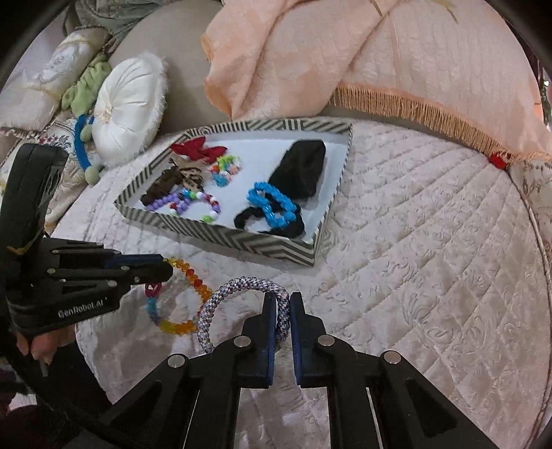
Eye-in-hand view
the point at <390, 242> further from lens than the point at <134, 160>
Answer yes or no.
no
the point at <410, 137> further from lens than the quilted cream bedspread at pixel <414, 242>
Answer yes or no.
yes
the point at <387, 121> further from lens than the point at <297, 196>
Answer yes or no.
yes
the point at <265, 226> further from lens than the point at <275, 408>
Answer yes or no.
yes
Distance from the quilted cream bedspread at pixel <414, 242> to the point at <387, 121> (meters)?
0.296 m
